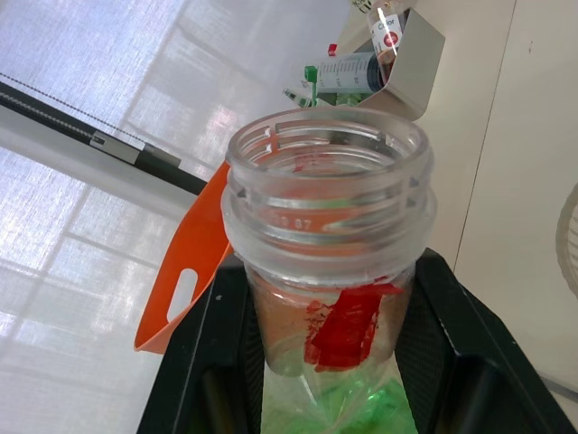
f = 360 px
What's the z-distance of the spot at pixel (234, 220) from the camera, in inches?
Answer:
Approx. 2.7 inches.
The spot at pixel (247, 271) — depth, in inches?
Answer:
Approx. 2.8 inches.
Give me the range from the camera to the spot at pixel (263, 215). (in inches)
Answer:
Approx. 2.5 inches.
